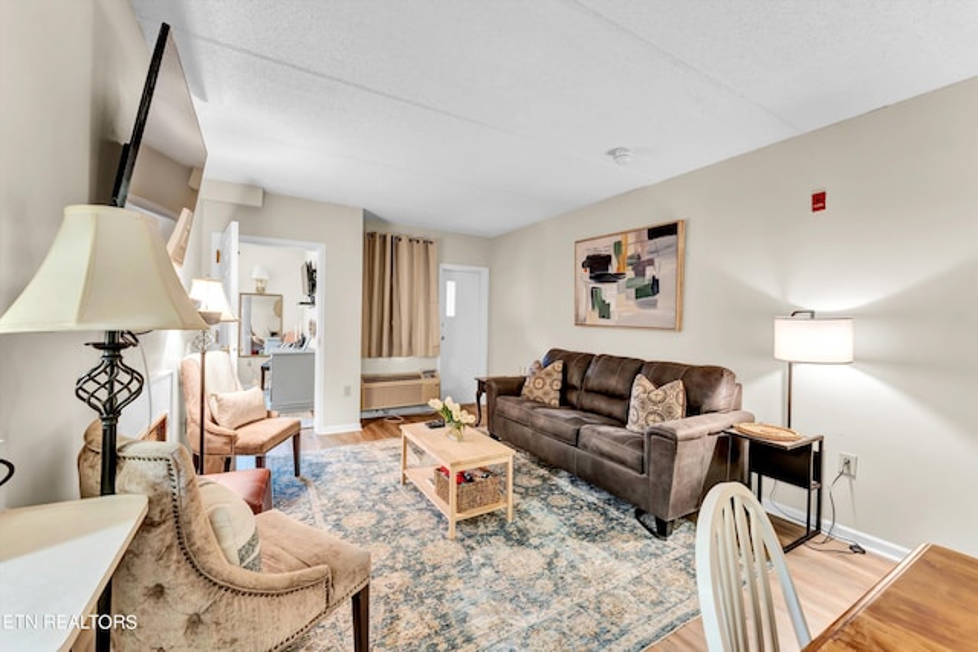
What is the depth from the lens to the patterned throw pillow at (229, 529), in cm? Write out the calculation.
Opposite edges: (215, 481), (254, 570)
Physical size across the view ≈ 25.6 cm
Apparent size = √((254 − 215)² + (570 − 481)²) = 97 px
Focal length ≈ 400 px
Depth = focal length × physical size ÷ apparent size = 400 × 25.6 ÷ 97 = 105.6 cm
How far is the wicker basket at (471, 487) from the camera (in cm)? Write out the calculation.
Opposite edges: (435, 489), (502, 491)
Physical size across the view ≈ 40.6 cm
Apparent size = √((502 − 435)² + (491 − 489)²) = 67 px
Depth = focal length × physical size ÷ apparent size = 400 × 40.6 ÷ 67 = 242.4 cm
